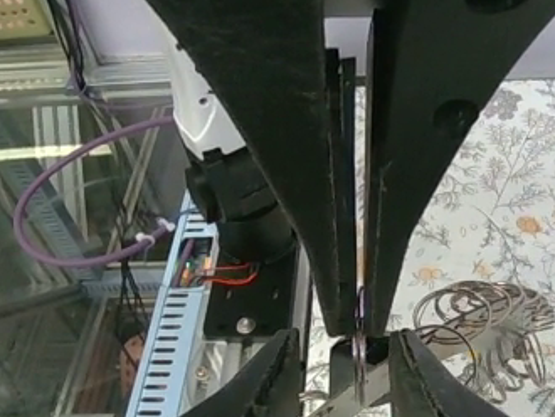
- Looking at this photo, what's the depth of the point at (263, 115)?
- 10.8 centimeters
- i need the depth for the point at (15, 74)
- 85.4 centimeters
- How far back from the lens is the point at (95, 103)?
- 79.5 centimeters
- What distance separates the point at (231, 153) from the camera?
- 46.5 centimeters
- Identify whichever of the point at (152, 347) and the point at (491, 165) lies farther from the camera.
- the point at (491, 165)
- How far away does the point at (202, 264) sit from the point where this was shot?
- 59.2 centimeters
